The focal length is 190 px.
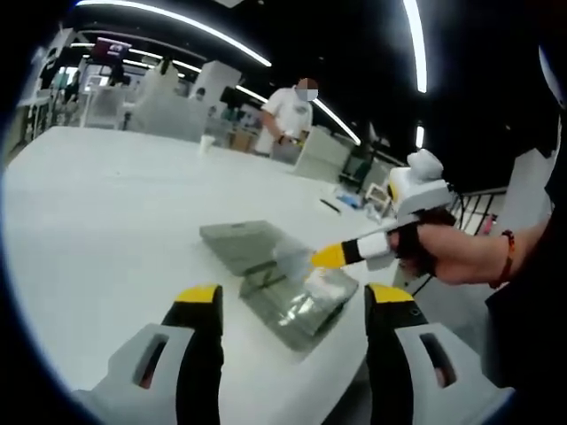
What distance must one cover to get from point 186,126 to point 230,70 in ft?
14.868

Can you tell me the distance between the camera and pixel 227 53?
3.513 meters

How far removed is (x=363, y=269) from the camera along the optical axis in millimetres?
451

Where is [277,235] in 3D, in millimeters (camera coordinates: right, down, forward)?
(-28, 61, 387)

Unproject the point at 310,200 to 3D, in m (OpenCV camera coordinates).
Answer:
(0.086, -0.027, 0.856)

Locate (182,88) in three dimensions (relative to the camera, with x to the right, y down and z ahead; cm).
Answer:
(-311.5, -336.6, 390.3)

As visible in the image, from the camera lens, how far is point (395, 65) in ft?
6.744

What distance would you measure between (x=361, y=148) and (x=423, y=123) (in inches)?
105.93

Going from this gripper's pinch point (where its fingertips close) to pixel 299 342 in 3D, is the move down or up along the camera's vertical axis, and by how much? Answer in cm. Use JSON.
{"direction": "down", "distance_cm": 12.4}

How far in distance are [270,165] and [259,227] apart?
966 mm

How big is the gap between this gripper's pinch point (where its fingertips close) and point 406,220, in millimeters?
134

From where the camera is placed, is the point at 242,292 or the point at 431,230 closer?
the point at 431,230

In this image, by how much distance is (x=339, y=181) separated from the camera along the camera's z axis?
1.926 m

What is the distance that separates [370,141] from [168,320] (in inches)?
92.41

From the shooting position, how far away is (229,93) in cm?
321.3

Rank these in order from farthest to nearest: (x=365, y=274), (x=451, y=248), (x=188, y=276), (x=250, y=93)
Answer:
(x=250, y=93) → (x=365, y=274) → (x=188, y=276) → (x=451, y=248)

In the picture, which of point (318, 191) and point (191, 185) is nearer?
point (191, 185)

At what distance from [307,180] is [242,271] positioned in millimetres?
1164

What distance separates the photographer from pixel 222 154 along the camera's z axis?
977mm

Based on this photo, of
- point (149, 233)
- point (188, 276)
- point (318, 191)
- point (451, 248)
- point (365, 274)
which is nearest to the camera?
point (451, 248)

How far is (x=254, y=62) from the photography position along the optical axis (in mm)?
3785

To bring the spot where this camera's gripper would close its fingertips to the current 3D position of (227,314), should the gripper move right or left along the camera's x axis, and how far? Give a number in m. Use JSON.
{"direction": "left", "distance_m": 0.076}

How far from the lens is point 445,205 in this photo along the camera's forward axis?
16.0 centimetres

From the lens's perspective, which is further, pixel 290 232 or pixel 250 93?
pixel 250 93

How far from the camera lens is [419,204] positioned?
0.168 m

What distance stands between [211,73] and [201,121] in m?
4.260

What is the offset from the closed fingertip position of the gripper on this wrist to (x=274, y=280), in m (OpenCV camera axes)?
(-0.026, 0.070, 0.165)
